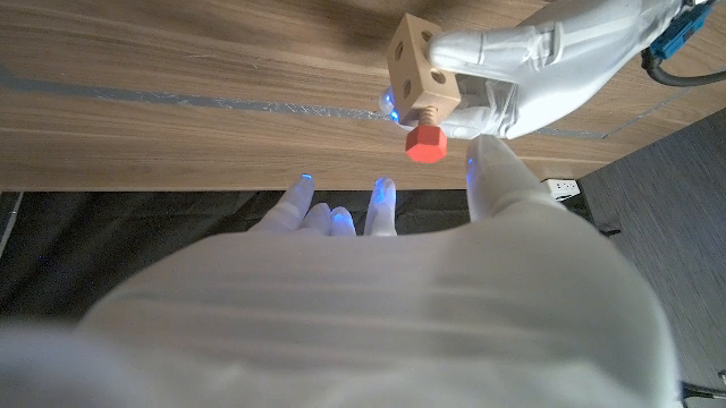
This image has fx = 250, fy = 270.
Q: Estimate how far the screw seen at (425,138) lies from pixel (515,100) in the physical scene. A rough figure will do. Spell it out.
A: four inches
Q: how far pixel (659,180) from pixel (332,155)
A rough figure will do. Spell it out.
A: eighty-three inches
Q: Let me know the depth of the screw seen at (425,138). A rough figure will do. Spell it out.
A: six inches
